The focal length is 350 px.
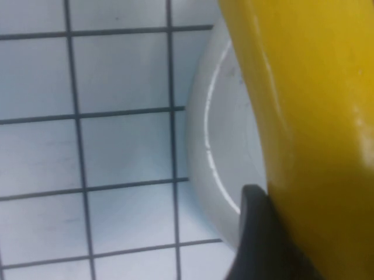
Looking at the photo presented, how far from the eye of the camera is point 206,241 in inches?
8.09

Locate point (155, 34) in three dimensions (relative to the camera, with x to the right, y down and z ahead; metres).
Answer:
(-0.015, -0.057, 0.178)

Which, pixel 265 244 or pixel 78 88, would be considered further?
pixel 78 88

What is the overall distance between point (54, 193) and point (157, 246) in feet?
0.209

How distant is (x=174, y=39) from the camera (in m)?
0.180

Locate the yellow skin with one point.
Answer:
(309, 117)

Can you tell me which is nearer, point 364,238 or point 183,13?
point 364,238

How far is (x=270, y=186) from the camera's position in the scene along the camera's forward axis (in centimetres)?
9.9

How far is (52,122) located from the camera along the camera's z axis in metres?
0.180

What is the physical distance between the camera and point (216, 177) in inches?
7.62

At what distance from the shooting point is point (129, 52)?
179 mm

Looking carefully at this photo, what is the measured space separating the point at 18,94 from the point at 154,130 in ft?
0.225

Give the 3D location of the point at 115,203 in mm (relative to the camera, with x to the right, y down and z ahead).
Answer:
(-38, 30, 194)

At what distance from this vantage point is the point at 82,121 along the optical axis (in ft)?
0.599

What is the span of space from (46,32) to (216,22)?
8.3cm

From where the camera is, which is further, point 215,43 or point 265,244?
point 215,43

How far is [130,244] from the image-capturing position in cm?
20.0

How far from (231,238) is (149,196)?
0.172ft
